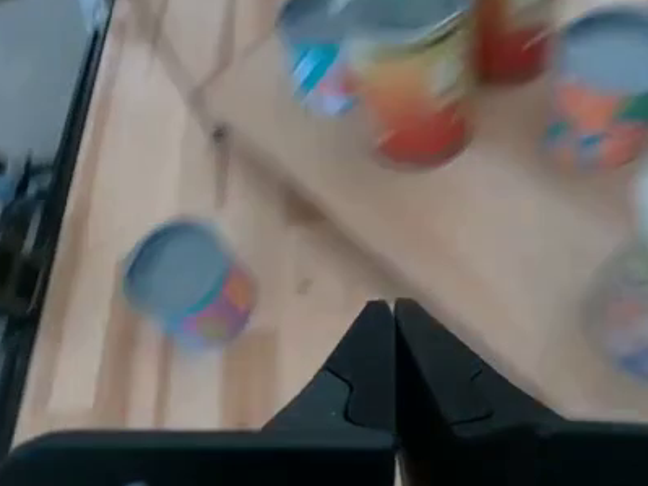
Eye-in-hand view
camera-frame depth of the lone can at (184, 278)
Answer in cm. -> 31.3 cm
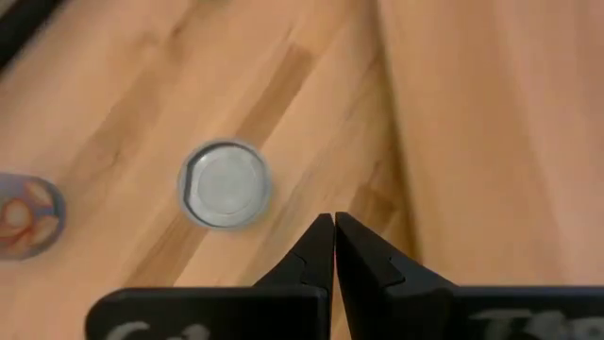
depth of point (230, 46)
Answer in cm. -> 28.6 cm
